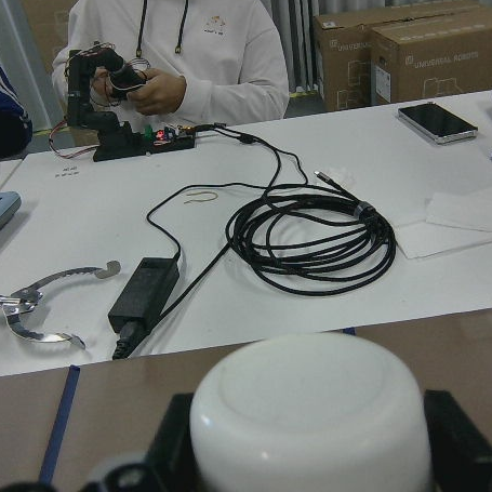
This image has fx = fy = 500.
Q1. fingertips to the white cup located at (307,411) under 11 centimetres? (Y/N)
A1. Y.

